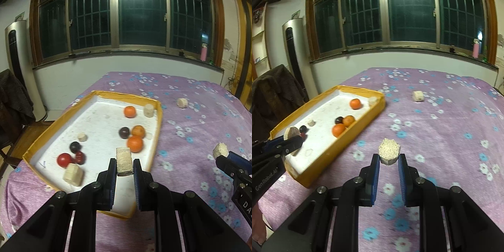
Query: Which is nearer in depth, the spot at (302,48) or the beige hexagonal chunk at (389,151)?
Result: The beige hexagonal chunk at (389,151).
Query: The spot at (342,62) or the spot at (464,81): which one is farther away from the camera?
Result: The spot at (342,62).
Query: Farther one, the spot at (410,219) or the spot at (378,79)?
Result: The spot at (378,79).
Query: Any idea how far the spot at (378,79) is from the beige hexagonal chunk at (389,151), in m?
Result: Around 0.481 m.
